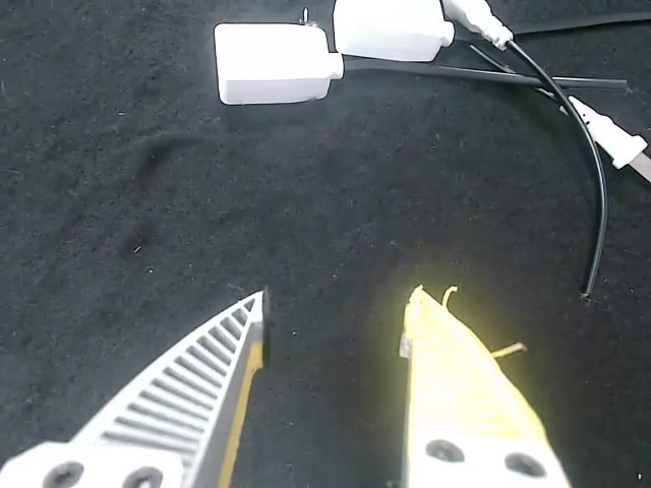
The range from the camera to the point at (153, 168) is 8 inches.
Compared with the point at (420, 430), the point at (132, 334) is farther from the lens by 4 inches.
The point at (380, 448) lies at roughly 7 inches from the camera.
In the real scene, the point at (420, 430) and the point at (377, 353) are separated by 4 inches, point to point.
